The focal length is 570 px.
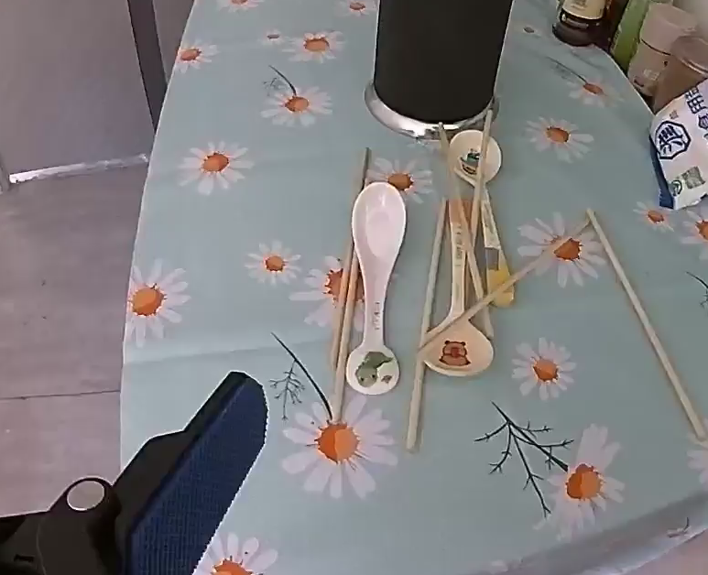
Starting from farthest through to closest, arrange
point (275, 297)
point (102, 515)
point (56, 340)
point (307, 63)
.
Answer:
point (56, 340)
point (307, 63)
point (275, 297)
point (102, 515)

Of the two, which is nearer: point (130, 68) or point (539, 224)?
point (539, 224)

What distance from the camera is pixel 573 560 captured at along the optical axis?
0.633 feet

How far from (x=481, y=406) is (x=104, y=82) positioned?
163.7 centimetres

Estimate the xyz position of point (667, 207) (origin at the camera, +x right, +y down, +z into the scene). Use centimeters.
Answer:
(17.0, -4.2, 27.4)

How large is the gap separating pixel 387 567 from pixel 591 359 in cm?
12.1

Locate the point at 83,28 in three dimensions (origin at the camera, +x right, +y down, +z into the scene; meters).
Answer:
(-0.804, -0.668, 1.343)

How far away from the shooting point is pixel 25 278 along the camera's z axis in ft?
4.902

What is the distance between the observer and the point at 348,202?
0.287 meters

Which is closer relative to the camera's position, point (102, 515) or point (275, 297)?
point (102, 515)

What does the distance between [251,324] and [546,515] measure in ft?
0.467

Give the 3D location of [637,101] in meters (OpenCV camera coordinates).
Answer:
(0.277, -0.185, 0.489)

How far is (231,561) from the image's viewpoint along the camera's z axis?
182mm

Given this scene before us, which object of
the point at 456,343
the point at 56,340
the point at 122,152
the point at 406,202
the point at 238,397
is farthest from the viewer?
the point at 122,152

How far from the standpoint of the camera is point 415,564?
0.179 m

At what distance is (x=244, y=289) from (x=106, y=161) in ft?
5.603

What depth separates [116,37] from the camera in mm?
1388

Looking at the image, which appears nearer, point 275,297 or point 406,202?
point 275,297

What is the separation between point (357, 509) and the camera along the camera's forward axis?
0.193m

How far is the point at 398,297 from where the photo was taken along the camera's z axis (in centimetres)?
25.0

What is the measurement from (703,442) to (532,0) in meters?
0.623

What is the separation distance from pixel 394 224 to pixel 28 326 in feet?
4.897

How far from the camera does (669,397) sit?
0.209 metres
